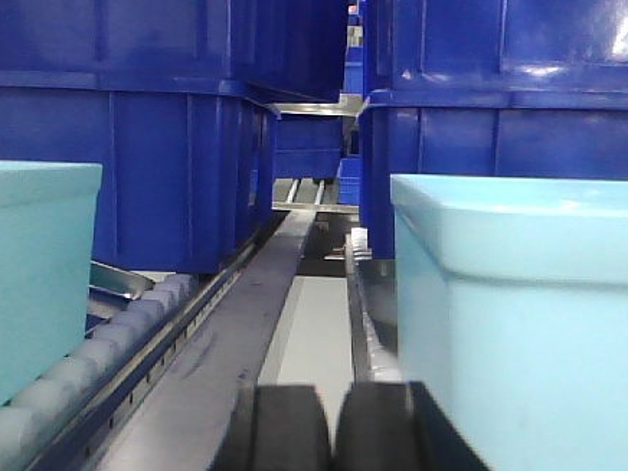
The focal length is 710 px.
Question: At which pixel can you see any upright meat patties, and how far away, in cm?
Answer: no upright meat patties in view

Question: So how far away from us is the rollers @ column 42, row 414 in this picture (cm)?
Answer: 33.7 centimetres

